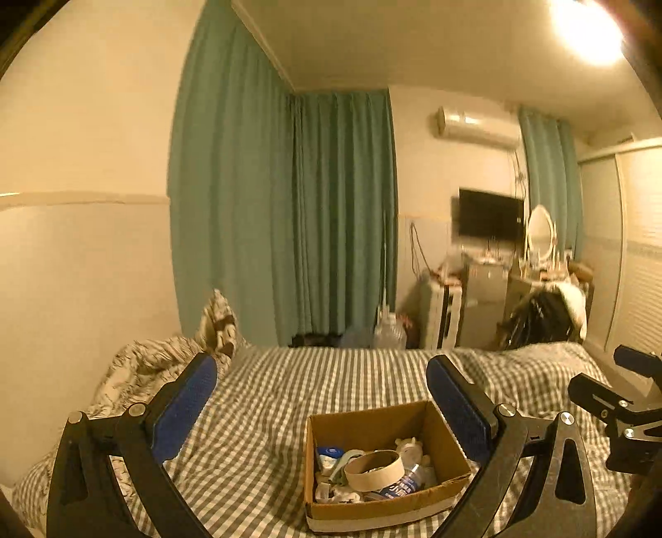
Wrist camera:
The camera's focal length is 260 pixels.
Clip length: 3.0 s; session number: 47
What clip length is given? 3.0 s
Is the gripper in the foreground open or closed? Open
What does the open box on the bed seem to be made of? It seems to be made of brown cardboard.
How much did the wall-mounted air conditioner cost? Can't tell from the photo
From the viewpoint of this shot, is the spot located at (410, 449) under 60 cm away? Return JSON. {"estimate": true}
